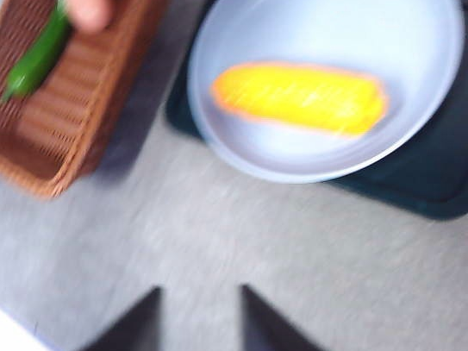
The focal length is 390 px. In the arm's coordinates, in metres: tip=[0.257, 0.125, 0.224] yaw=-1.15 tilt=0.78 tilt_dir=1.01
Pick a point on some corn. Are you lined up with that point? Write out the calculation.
Corn: at (344, 103)
Going straight down, the gripper lands at: (324, 302)
Offset right in the image ≈ 0.032 m
Offset up in the image ≈ 0.130 m
Image right, in the arm's axes = (cos(yaw), sin(yaw)) = (cos(-1.15), sin(-1.15)) = (0.408, -0.913)
Image up, in the arm's axes = (-sin(yaw), cos(yaw)) = (0.913, 0.408)
Move = offset right · image right + offset up · image up = 0.032 · (0.408, -0.913) + 0.130 · (0.913, 0.408) = (0.132, 0.024) m
New position = tip + move = (0.257, 0.125) + (0.132, 0.024) = (0.389, 0.149) m
Length of the move = √(0.132² + 0.024²) = 0.134 m
Lined up (within 0.02 m)? 0.134 ≥ 0.02, so no
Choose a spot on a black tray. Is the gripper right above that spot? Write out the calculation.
Black tray: at (422, 178)
Going straight down, the gripper lands at: (324, 302)
Offset right in the image ≈ 0.074 m
Offset up in the image ≈ 0.086 m
Image right, in the arm's axes = (cos(yaw), sin(yaw)) = (cos(-1.15), sin(-1.15)) = (0.408, -0.913)
Image up, in the arm's axes = (-sin(yaw), cos(yaw)) = (0.913, 0.408)
Move = offset right · image right + offset up · image up = 0.074 · (0.408, -0.913) + 0.086 · (0.913, 0.408) = (0.109, -0.032) m
New position = tip + move = (0.257, 0.125) + (0.109, -0.032) = (0.366, 0.093) m
Length of the move = √(0.109² + (-0.032)²) = 0.114 m
Lined up (within 0.02 m)? 0.114 ≥ 0.02, so no
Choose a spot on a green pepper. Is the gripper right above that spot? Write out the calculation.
Green pepper: at (28, 74)
Going straight down, the gripper lands at: (324, 302)
Offset right in the image ≈ -0.287 m
Offset up in the image ≈ 0.240 m
Image right, in the arm's axes = (cos(yaw), sin(yaw)) = (cos(-1.15), sin(-1.15)) = (0.408, -0.913)
Image up, in the arm's axes = (-sin(yaw), cos(yaw)) = (0.913, 0.408)
Move = offset right · image right + offset up · image up = -0.287 · (0.408, -0.913) + 0.240 · (0.913, 0.408) = (0.102, 0.360) m
New position = tip + move = (0.257, 0.125) + (0.102, 0.360) = (0.359, 0.485) m
Length of the move = √(0.102² + 0.360²) = 0.374 m
Lined up (within 0.02 m)? 0.374 ≥ 0.02, so no
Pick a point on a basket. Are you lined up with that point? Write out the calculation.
Basket: at (46, 139)
Going straight down, the gripper lands at: (324, 302)
Offset right in the image ≈ -0.286 m
Offset up in the image ≈ 0.176 m
Image right, in the arm's axes = (cos(yaw), sin(yaw)) = (cos(-1.15), sin(-1.15)) = (0.408, -0.913)
Image up, in the arm's axes = (-sin(yaw), cos(yaw)) = (0.913, 0.408)
Move = offset right · image right + offset up · image up = -0.286 · (0.408, -0.913) + 0.176 · (0.913, 0.408) = (0.044, 0.333) m
New position = tip + move = (0.257, 0.125) + (0.044, 0.333) = (0.301, 0.458) m
Length of the move = √(0.044² + 0.333²) = 0.336 m
Lined up (within 0.02 m)? 0.336 ≥ 0.02, so no
